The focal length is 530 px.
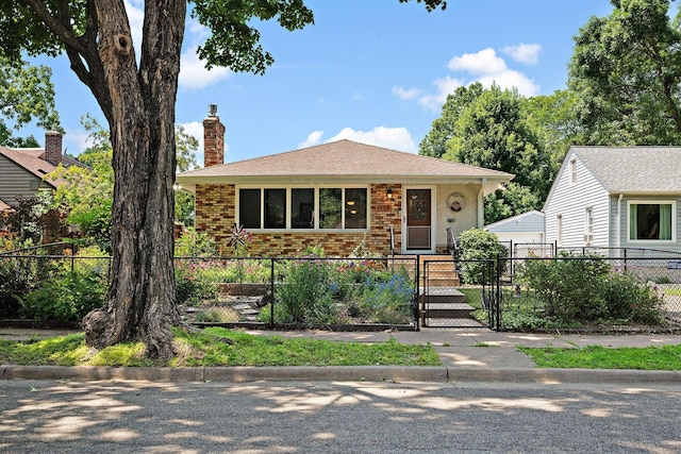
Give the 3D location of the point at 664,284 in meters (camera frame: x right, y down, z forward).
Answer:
(8.30, 1.47, 13.69)

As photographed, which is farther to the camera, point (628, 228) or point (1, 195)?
point (1, 195)

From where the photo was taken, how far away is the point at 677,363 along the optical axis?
6570mm

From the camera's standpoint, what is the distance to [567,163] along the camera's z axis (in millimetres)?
24047

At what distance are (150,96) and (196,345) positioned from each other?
3343mm

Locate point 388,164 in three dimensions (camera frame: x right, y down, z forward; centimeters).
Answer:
(156, -203, 1725)

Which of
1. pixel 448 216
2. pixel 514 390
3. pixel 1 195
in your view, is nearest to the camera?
pixel 514 390

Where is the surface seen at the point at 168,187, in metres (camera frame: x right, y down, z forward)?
(-2.33, -0.53, 7.23)

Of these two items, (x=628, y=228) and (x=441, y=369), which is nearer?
(x=441, y=369)

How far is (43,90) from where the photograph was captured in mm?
40438

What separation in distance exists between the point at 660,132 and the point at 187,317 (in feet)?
90.0

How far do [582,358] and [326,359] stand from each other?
3.26 m

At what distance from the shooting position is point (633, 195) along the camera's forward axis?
63.5 ft

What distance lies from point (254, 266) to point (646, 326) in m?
8.50

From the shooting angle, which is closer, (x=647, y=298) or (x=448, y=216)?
(x=647, y=298)

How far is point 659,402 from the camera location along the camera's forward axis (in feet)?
17.5

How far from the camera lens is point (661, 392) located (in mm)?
5750

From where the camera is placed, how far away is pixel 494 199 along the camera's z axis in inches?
1372

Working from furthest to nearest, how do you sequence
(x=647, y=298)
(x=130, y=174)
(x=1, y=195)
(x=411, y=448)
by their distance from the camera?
(x=1, y=195) → (x=647, y=298) → (x=130, y=174) → (x=411, y=448)

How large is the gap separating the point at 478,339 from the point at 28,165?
29.9 m

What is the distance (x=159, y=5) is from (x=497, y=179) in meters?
11.3

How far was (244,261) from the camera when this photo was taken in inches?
536

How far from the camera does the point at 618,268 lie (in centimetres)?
1136
